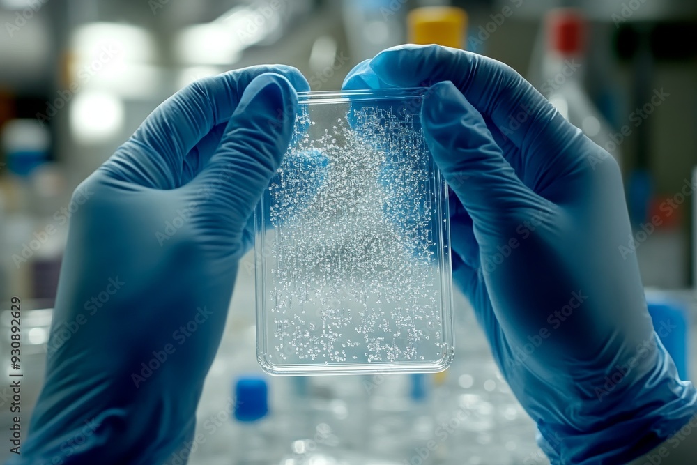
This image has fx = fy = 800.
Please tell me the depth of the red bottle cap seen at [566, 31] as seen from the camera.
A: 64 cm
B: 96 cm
A: 64 cm
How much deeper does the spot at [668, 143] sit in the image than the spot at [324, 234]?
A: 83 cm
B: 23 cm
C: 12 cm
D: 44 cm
D: 44 cm
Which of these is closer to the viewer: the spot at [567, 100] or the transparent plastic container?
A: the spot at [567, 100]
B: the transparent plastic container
B: the transparent plastic container
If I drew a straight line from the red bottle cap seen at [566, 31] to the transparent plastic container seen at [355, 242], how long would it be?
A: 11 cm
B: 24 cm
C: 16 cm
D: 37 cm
D: 37 cm
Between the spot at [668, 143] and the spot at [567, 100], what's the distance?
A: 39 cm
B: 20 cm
B: 20 cm
